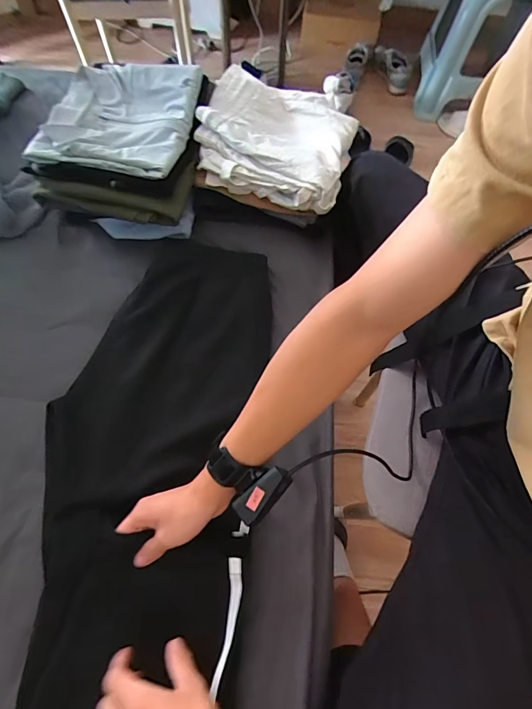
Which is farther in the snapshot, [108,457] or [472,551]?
[108,457]

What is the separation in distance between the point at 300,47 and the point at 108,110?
134.9 cm

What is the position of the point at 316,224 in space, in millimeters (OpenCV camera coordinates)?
(94, -242, 713)

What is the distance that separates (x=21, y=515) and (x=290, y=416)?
0.406 metres

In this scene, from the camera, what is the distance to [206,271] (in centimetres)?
65.3

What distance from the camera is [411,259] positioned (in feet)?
0.973

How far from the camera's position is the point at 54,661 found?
0.441 m

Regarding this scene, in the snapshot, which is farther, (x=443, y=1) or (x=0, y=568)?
(x=443, y=1)

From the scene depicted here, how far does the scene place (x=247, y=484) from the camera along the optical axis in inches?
17.14

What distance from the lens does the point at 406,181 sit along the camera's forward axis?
0.649m

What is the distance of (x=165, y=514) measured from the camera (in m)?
0.445

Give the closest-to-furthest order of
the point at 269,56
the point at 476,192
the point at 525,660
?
the point at 476,192
the point at 525,660
the point at 269,56

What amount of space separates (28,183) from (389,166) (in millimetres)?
691

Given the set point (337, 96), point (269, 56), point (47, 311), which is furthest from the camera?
point (269, 56)

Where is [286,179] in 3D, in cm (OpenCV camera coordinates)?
(3.5, -29.7, 64.7)

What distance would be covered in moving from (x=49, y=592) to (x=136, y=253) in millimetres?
528

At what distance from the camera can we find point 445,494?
513 millimetres

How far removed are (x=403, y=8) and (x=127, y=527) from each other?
6.553 ft

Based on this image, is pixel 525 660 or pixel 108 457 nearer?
pixel 525 660

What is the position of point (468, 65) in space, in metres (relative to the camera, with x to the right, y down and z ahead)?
(0.752, -1.073, 1.415)

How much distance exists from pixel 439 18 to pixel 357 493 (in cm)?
167.4

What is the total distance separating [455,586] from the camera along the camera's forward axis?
46.3 centimetres

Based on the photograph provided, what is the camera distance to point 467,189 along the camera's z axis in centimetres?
24.7
